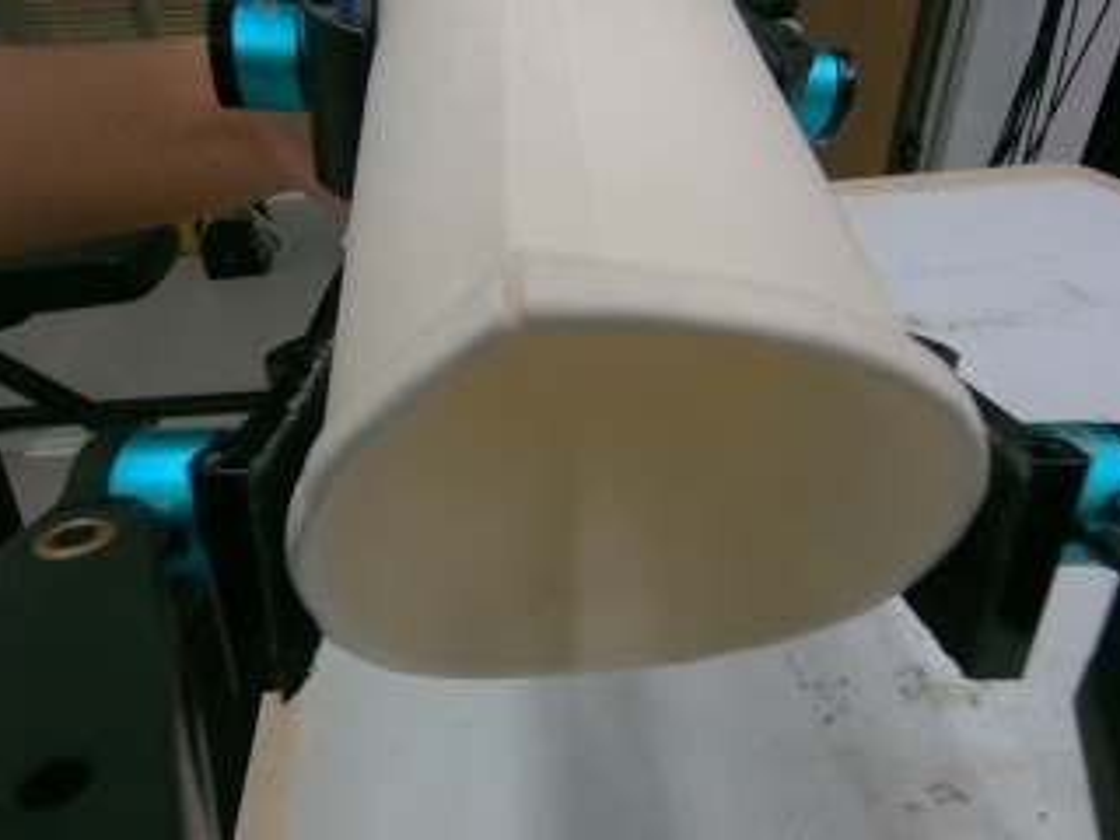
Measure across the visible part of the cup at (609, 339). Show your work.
Physical size ≈ 5.4 cm
Endpoints: (337, 339), (908, 339)
Apparent size = 908 - 337 = 571 px
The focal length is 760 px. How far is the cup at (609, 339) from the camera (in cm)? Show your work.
Depth = focal length * physical size / apparent size = 760 * 5.4 / 571 = 7.2 cm
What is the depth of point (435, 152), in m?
0.078
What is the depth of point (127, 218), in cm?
30.6
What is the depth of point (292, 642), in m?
0.089
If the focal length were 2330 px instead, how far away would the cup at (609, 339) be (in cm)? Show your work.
Depth = focal length * physical size / apparent size = 2330 * 5.4 / 571 = 22.0 cm
